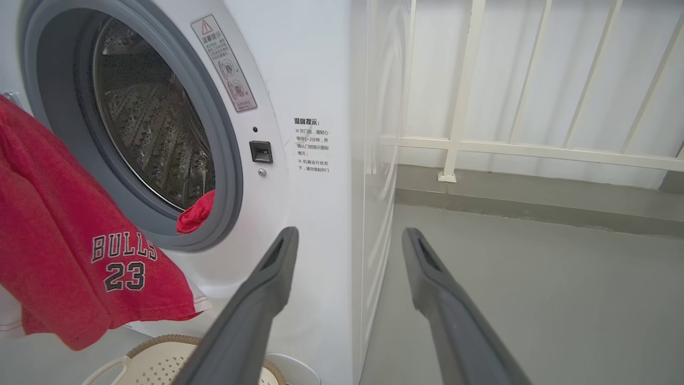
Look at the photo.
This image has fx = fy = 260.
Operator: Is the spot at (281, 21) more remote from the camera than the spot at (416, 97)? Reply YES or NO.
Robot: NO.
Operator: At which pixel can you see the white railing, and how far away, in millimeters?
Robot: (465, 145), 1090 mm
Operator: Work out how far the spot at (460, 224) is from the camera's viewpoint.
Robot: Roughly 987 mm.
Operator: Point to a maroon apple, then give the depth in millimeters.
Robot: I can't see the maroon apple here.
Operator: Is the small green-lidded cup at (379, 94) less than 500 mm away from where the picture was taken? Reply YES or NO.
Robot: I don't see the small green-lidded cup anywhere in the frame.
